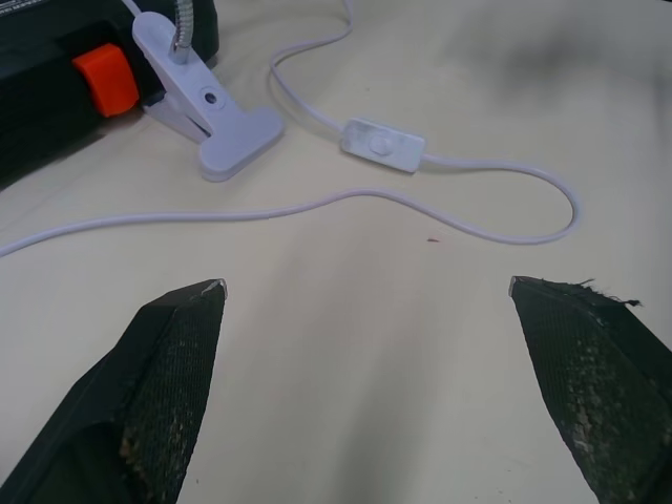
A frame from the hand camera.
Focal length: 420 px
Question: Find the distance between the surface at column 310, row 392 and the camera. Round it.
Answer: 19 centimetres

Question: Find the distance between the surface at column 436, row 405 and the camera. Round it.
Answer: 19 centimetres

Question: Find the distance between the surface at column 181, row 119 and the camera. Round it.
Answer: 28 centimetres

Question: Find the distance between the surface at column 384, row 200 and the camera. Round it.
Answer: 27 centimetres

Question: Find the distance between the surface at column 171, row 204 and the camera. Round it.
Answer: 25 centimetres

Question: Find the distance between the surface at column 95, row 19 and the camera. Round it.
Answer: 25 centimetres

